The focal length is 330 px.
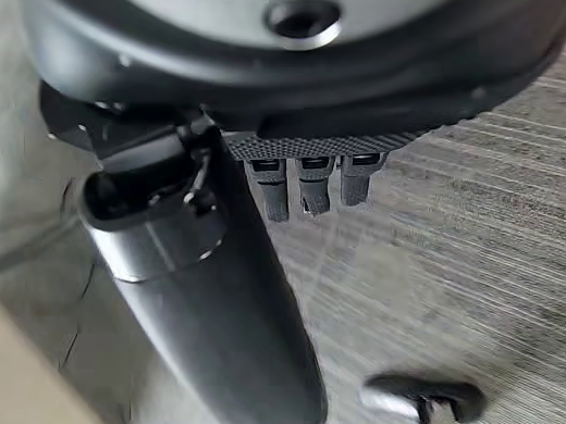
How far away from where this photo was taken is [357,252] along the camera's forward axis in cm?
59.7

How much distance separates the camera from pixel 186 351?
6.4cm

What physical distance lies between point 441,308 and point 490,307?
66 mm

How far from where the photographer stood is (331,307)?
623 mm

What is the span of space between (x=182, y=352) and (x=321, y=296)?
0.59 meters

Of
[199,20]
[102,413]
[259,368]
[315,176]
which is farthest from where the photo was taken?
[102,413]

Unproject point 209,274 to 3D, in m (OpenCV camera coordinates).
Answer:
(-0.014, 0.012, 0.059)

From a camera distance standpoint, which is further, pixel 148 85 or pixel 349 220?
pixel 349 220

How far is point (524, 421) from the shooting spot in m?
0.47

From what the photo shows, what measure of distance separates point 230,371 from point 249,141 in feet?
0.19

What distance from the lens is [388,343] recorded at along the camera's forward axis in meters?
0.57

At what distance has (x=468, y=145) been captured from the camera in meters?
0.50

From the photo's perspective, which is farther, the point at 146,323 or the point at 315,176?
the point at 315,176

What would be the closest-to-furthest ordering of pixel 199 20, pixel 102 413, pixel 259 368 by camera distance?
1. pixel 199 20
2. pixel 259 368
3. pixel 102 413

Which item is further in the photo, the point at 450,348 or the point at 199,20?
the point at 450,348

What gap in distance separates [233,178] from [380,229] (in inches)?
21.36

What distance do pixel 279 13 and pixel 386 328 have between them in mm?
606

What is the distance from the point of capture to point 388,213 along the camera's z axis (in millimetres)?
567

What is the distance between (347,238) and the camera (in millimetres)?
606

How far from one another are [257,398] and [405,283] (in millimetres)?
535

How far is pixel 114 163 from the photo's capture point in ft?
0.19

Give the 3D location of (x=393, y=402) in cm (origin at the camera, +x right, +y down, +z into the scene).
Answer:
(19.4, 33.5, 55.6)

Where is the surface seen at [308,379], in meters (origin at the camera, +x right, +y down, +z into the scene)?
(0.006, 0.040, 0.076)
